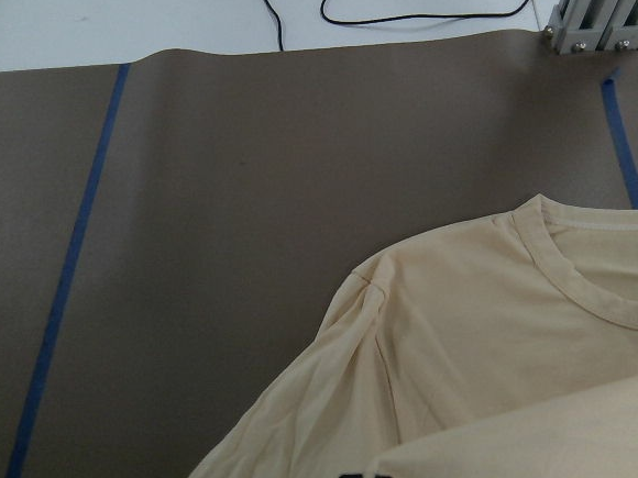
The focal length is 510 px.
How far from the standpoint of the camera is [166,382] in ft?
1.062

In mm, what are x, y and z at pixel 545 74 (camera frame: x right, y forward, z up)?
(177, 396, 130)

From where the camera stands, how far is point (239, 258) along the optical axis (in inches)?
14.09

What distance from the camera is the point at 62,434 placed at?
1.041 ft

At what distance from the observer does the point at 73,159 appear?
0.418 m

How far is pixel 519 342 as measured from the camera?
0.308 meters

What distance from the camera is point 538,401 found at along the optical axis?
0.292 m

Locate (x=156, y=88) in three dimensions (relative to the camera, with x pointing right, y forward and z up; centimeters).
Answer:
(-14.1, 44.2, 13.1)

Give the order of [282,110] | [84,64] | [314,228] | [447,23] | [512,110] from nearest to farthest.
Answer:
1. [314,228]
2. [512,110]
3. [282,110]
4. [447,23]
5. [84,64]

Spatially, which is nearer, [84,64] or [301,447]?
[301,447]

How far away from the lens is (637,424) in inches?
8.10

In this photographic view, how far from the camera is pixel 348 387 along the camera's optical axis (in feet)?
1.010

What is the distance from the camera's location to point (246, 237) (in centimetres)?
36.4

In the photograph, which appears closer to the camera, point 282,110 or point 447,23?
point 282,110

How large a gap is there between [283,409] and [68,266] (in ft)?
0.630

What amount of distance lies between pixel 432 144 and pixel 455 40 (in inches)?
4.31

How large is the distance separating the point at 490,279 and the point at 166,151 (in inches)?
10.45

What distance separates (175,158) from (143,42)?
1.002ft

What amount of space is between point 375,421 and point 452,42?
30.9 cm

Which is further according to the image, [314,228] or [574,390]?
[314,228]

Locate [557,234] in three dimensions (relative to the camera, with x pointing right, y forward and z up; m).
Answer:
(0.158, 0.336, 0.003)

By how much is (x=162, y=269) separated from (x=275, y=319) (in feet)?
0.302

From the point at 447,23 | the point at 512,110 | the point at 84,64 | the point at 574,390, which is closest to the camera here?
the point at 574,390
